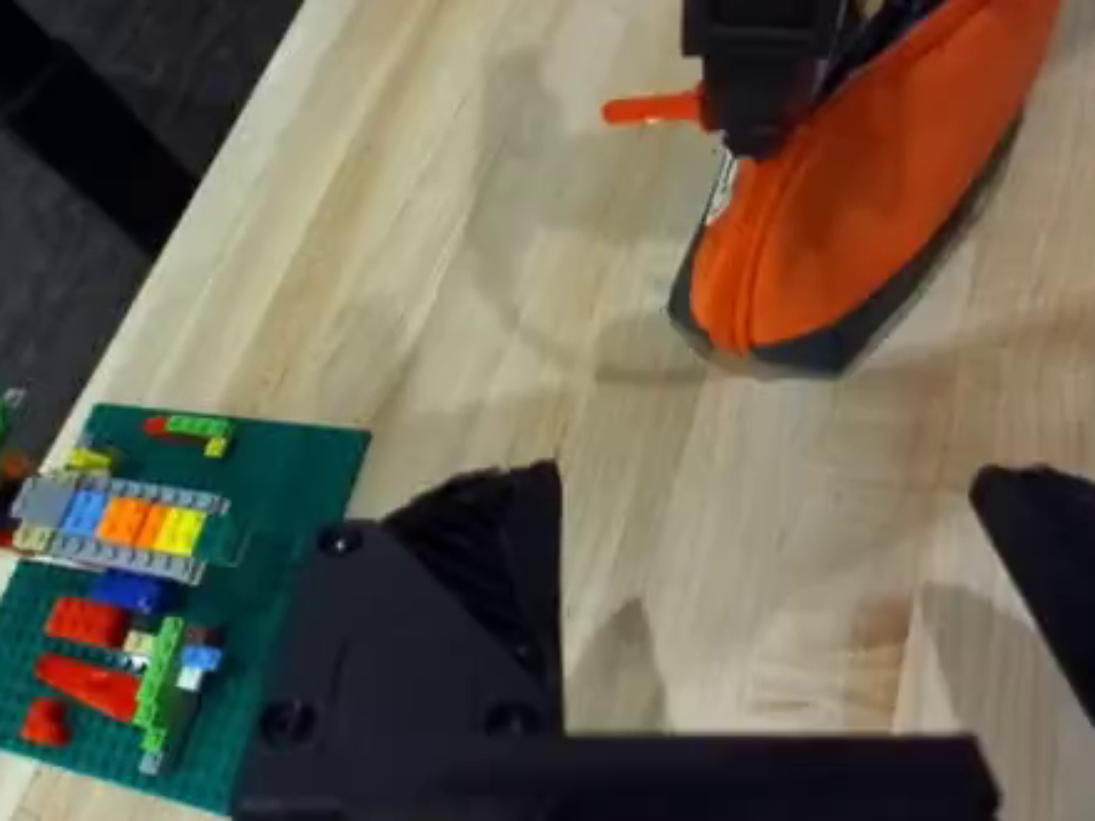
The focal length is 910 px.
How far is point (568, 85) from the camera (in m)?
0.465
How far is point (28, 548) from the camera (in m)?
0.339
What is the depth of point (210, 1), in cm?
213.6
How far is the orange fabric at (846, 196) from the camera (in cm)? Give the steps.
Real size ≈ 16.5 cm
Opposite edges: (695, 316), (1048, 37)
Size in the image = √((1048 − 695)² + (316 − 37)²) = 450 px
Distance = focal length × real size ÷ size in the image = 910 × 16.5 ÷ 450 = 33.4 cm
